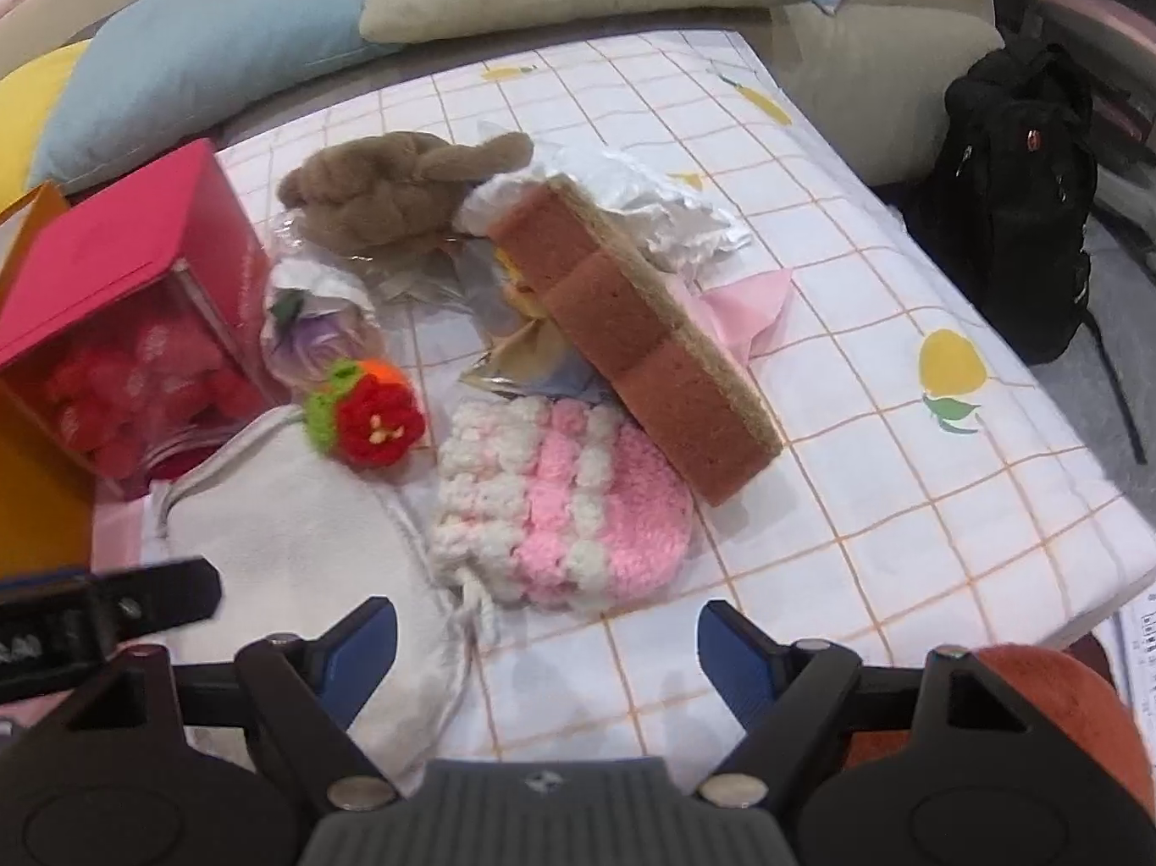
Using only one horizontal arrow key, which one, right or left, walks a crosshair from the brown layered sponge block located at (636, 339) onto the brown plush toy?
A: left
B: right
A
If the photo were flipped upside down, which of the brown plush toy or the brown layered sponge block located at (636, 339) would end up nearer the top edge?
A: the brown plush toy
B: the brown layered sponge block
B
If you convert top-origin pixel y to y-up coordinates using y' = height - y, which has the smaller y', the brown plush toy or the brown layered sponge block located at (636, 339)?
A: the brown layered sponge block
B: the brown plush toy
A
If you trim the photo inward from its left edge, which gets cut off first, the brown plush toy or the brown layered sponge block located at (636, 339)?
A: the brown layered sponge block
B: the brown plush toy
B
